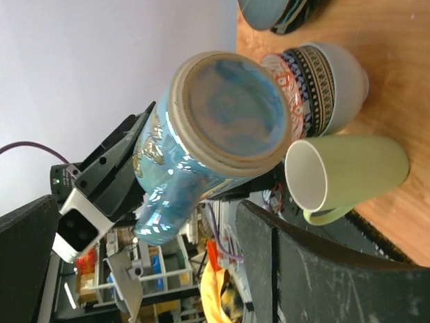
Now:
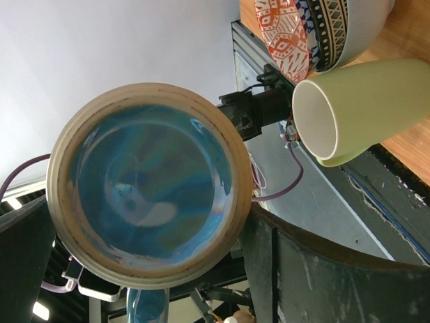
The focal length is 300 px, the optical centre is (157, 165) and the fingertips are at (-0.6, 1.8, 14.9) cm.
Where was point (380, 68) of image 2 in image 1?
[361, 139]
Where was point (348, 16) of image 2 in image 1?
[335, 93]
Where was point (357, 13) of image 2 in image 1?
[342, 92]
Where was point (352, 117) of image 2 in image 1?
[339, 173]
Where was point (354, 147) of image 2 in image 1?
[339, 203]
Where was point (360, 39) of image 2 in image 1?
[342, 116]
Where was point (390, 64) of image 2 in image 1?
[368, 137]
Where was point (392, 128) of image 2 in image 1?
[371, 191]
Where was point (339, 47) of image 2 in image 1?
[327, 117]
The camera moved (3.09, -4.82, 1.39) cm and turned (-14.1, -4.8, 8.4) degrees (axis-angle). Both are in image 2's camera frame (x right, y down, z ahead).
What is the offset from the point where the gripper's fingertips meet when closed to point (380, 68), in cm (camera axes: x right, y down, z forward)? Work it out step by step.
Same point in image 1: (361, 139)
Lens distortion: small
With the camera's turn undone = (361, 139) rotated by (14.1, 4.8, -8.4) degrees = (404, 20)
Parallax in y = 20 - 68 = -48 px
Pixels from centre = 20 - 165 = -145 px
Depth = (focal length * move down - pixels from centre * move ahead) / parallax = (300 * (-4.82) - (-145) * 1.39) / (-48) = (-1446 - (-201.55)) / (-48) = -1244.45 / (-48) = 25.9 cm
Right of the camera: about 19.5 cm
Down from the camera: about -8.5 cm
From the fingertips = (right, down, depth) - fingertips = (19.5, -8.5, 25.9) - (-0.6, 1.8, 14.9) = (20.1, -10.3, 11.0) cm
If I closed now, would that point be between the fingertips? no
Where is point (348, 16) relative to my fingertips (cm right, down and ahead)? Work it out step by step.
Same point in image 1: (335, 93)
Lens distortion: small
With the camera's turn undone = (335, 93) rotated by (14.1, 4.8, -8.4) degrees = (373, -32)
Parallax in y = -32 - 16 = -48 px
Pixels from centre = -32 - 165 = -197 px
Depth = (focal length * move down - pixels from centre * move ahead) / parallax = (300 * (-4.82) - (-197) * 1.39) / (-48) = (-1446 - (-273.83)) / (-48) = -1172.17 / (-48) = 24.4 cm
Right of the camera: about 15.8 cm
Down from the camera: about -12.2 cm
From the fingertips = (right, down, depth) - fingertips = (15.8, -12.2, 24.4) - (-0.6, 1.8, 14.9) = (16.4, -14.0, 9.5) cm
If I closed now, would that point be between the fingertips? no
